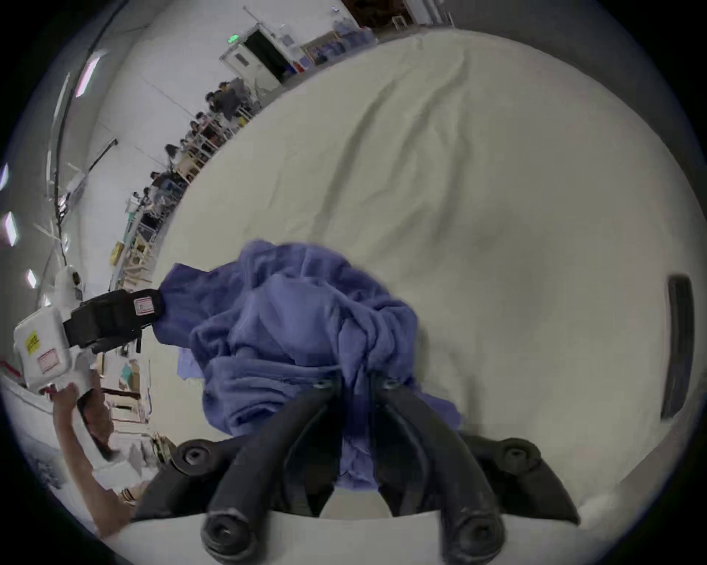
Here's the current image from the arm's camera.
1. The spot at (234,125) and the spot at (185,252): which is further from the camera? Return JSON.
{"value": "spot at (234,125)"}
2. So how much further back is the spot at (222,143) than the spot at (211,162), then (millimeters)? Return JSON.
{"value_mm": 2905}
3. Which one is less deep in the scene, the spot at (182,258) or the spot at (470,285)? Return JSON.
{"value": "spot at (470,285)"}
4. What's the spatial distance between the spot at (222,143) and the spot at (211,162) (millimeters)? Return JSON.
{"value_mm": 4722}
